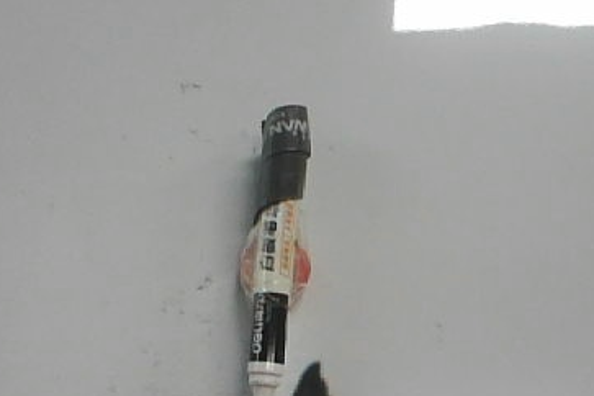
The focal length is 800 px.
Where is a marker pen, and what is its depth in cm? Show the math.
Pixel: (277, 265)
Endpoints: (275, 110), (275, 388)
Apparent span = 388 - 110 = 278 px
Real span ≈ 11.5 cm
Depth = focal length · real span / apparent span = 800 · 11.5 / 278 = 33.1 cm
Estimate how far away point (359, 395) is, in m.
0.337
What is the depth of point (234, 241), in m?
0.352
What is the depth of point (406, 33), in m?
0.373
